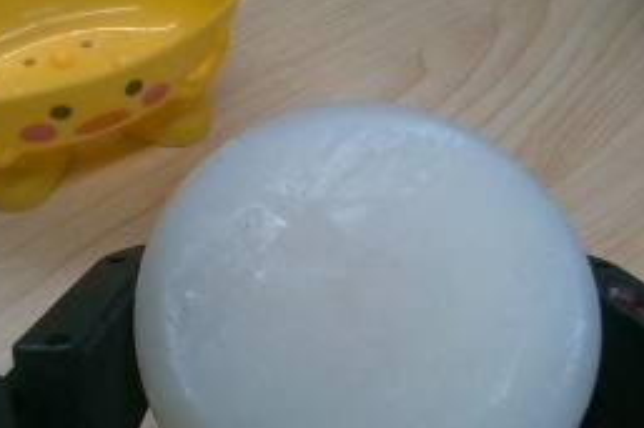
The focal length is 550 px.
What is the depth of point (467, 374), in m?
0.066
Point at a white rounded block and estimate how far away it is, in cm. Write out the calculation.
Pixel: (367, 304)
Edges: (136, 326), (597, 326)
Span in the image = 597 − 136 = 461 px
True span ≈ 6.1 cm
Depth = focal length × true span ÷ span in the image = 550 × 6.1 ÷ 461 = 7.3 cm
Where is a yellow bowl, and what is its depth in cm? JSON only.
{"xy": [8, 53], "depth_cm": 18.5}
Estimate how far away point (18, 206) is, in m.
0.184
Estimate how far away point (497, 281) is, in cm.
7.0
